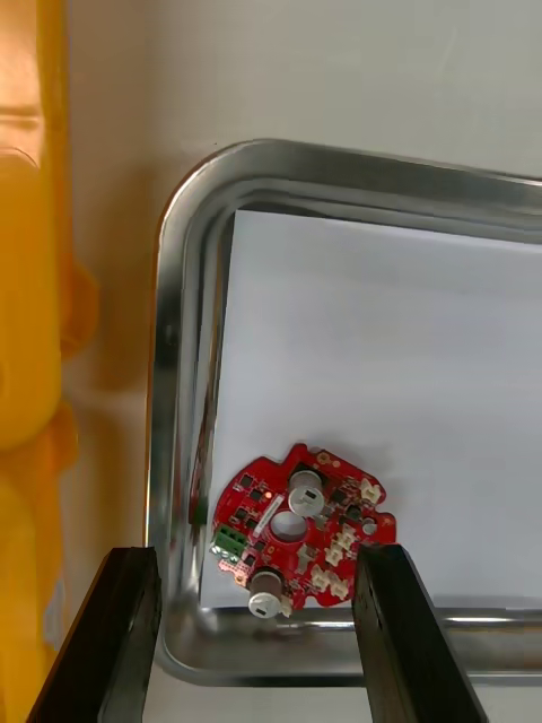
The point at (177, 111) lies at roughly 0.16 metres from the camera.
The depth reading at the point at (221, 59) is 0.16 metres.
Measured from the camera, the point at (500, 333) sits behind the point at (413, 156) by 0.03 metres.
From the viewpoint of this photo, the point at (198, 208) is 0.15 metres away.
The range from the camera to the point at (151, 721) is 0.28 metres.
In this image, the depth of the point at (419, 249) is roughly 0.18 metres.
